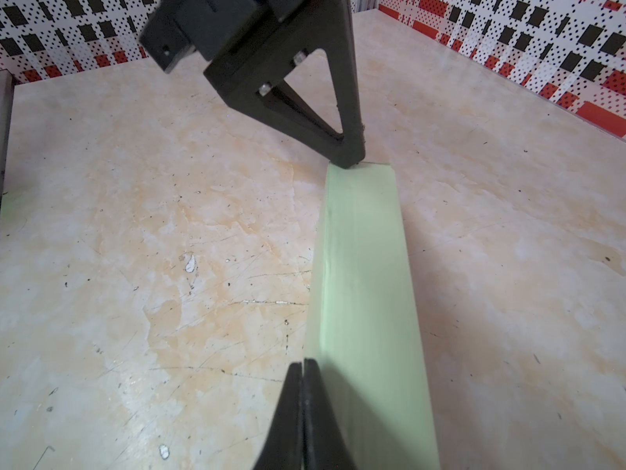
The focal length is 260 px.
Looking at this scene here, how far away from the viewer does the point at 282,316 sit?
0.216 m

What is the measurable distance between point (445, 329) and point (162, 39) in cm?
24.6

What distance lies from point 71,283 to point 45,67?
439 mm

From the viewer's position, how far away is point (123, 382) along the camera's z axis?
183mm

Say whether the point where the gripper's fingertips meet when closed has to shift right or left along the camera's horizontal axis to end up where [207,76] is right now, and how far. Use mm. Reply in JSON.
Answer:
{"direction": "left", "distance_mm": 42}

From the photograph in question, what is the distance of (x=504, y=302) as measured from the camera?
23.4 cm

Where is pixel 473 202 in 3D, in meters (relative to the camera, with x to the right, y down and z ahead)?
(0.173, -0.034, 0.296)

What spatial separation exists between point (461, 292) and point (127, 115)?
1.471ft

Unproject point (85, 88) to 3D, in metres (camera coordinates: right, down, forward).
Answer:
(-0.347, -0.209, 0.379)

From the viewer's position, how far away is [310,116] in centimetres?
15.4

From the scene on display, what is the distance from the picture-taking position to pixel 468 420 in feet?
0.611

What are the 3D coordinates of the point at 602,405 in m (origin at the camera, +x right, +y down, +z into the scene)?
(0.202, 0.111, 0.197)

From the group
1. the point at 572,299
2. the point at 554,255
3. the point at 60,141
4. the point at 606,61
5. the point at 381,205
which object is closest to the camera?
the point at 381,205

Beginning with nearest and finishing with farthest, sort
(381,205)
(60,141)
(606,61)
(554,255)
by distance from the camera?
(381,205) → (554,255) → (60,141) → (606,61)

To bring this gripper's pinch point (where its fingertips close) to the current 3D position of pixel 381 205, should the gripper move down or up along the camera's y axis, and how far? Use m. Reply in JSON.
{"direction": "up", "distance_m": 0.064}

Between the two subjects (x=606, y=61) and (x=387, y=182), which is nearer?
(x=387, y=182)

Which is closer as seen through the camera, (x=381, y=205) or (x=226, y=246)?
(x=381, y=205)

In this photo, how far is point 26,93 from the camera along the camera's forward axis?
0.364 meters

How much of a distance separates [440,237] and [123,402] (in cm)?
29.1

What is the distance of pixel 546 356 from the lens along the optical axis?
8.37 inches

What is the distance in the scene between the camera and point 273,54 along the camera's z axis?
0.111 metres

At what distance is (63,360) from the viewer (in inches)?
7.35

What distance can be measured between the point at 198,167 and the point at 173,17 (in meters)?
0.233

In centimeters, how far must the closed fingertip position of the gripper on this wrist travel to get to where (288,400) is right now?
2.2

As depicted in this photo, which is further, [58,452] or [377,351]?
[58,452]

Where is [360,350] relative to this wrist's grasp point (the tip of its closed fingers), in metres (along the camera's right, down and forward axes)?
(0.025, -0.006, 0.012)

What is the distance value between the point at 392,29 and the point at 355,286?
0.613 meters
